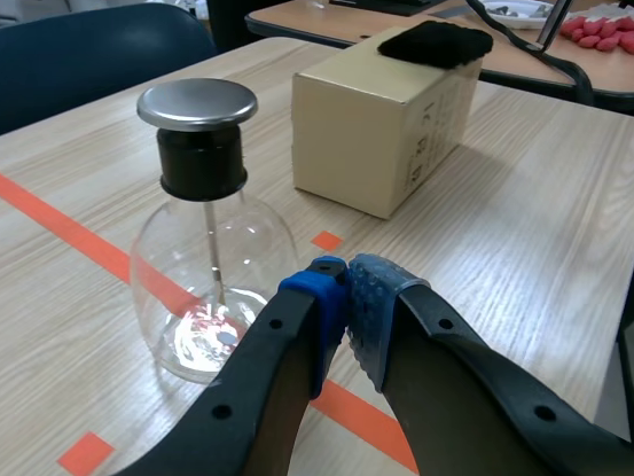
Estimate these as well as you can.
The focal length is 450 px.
Q: How far back from the lens is point <250, 404>?
A: 6.3 cm.
Q: Does point <32, 312> or point <414, 53> sit farther from the camera?
A: Point <414, 53>.
Q: Work out how far point <251, 357> is from the camera's viewpoint.
A: 7.4 cm.
Q: Need depth of point <466, 125> from the camera.
A: 48.4 cm.
Q: Distance of point <14, 164> from the lens?
A: 44.3 cm.
Q: what is distance of point <265, 406> to the camera
A: 6.3 cm.
